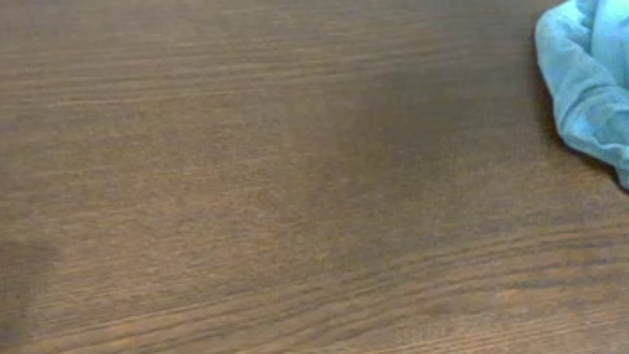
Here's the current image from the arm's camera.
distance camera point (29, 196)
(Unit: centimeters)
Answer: 32.4 cm.
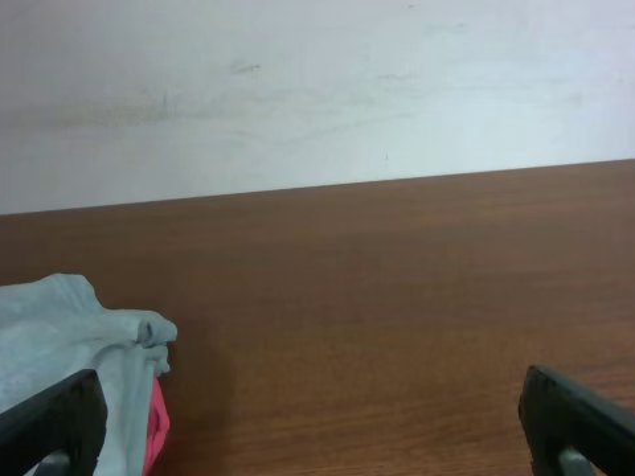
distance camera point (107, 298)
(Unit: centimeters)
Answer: 42.2 cm.
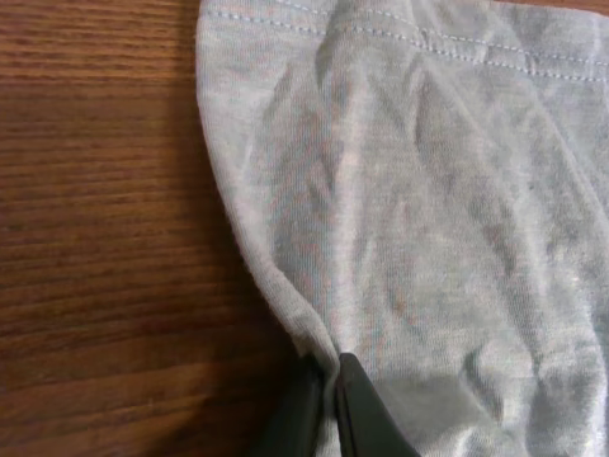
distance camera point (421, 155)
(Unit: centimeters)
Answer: 12.0 cm.
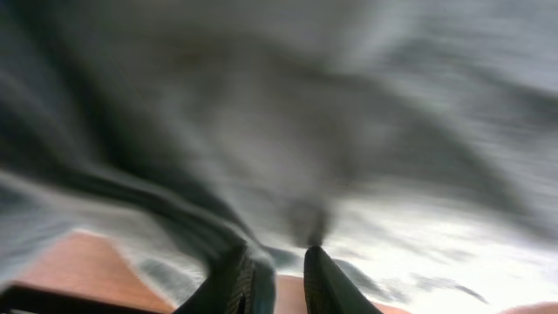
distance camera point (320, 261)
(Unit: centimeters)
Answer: 7.9 cm.
